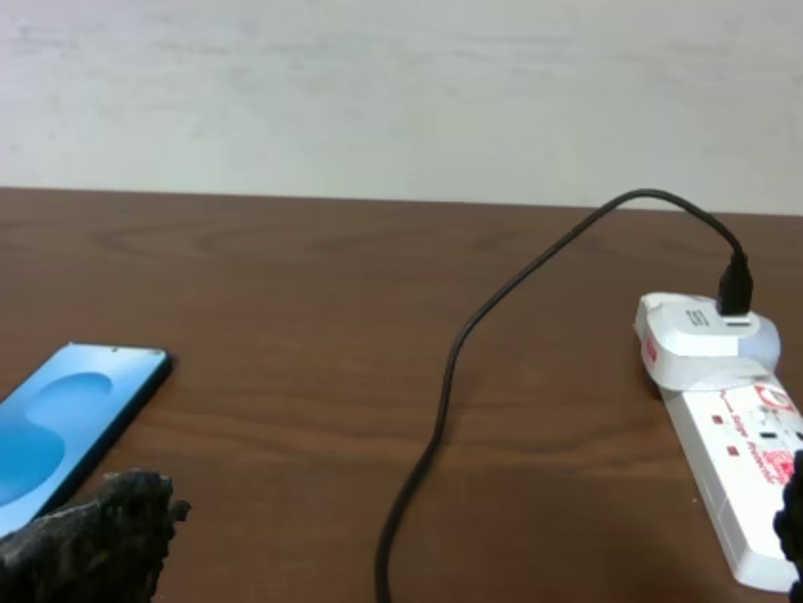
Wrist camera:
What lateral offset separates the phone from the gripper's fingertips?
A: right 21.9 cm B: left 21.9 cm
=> B
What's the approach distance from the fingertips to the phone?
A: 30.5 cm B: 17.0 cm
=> B
